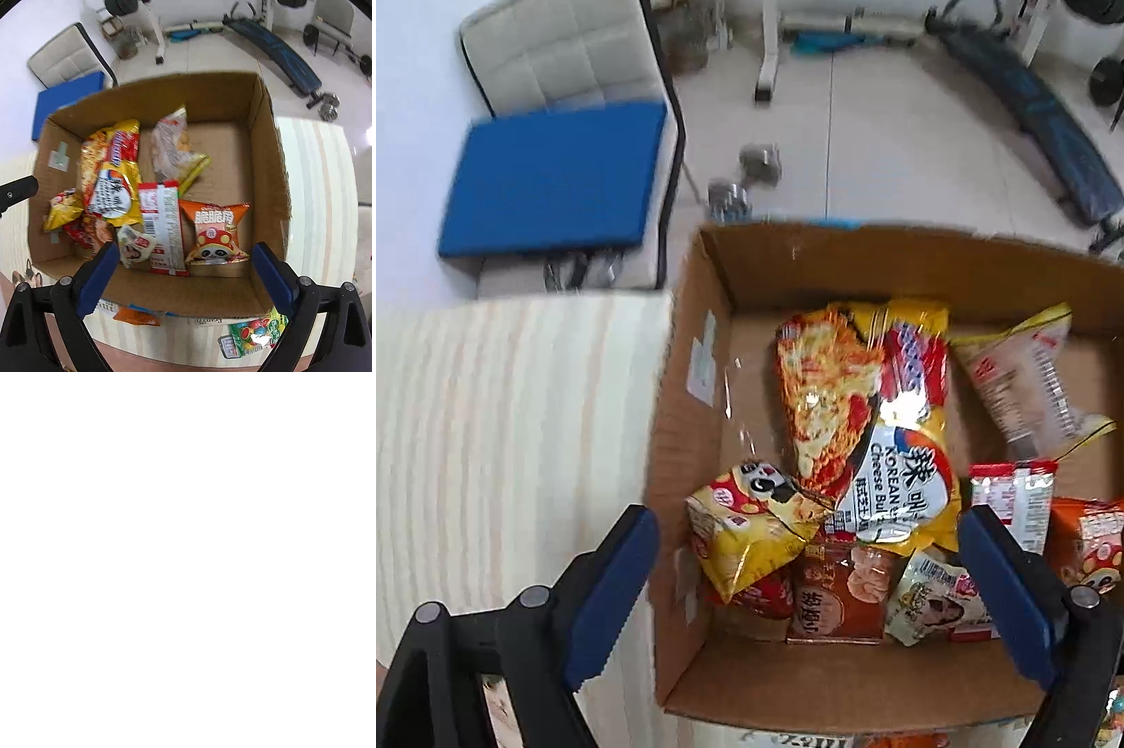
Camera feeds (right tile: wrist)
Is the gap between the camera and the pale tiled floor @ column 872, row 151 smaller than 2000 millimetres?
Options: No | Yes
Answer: Yes
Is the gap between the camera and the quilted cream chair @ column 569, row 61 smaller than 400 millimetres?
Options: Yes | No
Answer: No
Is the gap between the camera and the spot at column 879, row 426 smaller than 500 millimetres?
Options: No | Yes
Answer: Yes
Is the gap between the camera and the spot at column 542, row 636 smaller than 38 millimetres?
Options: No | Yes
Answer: No
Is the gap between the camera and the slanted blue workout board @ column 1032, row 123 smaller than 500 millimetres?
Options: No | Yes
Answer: No
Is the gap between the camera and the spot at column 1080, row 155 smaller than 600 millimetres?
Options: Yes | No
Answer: No
